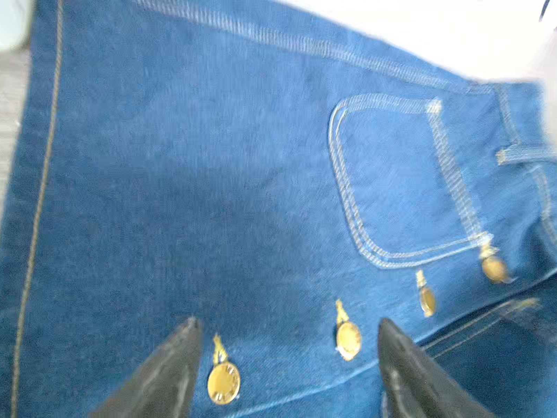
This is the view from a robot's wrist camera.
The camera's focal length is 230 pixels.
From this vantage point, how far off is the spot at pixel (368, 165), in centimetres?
It's roughly 18.8 centimetres from the lens.
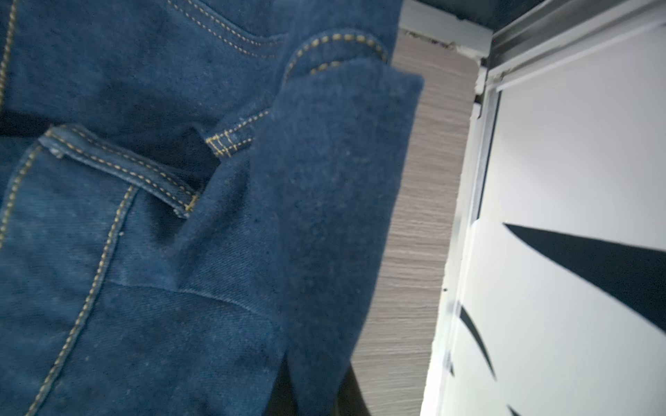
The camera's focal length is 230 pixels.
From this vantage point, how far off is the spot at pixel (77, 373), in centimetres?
It's roughly 9.9 centimetres from the lens.
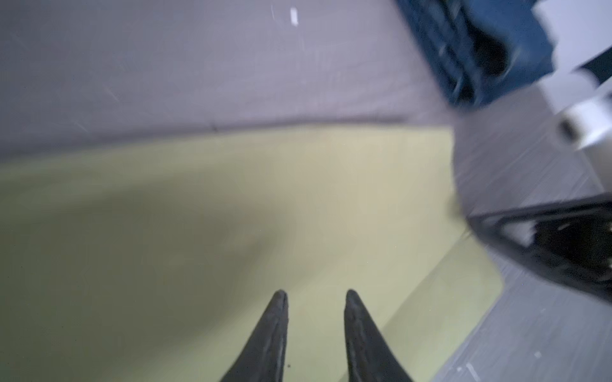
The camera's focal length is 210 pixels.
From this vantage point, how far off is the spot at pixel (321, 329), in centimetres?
It's roughly 14.4 centimetres from the lens.
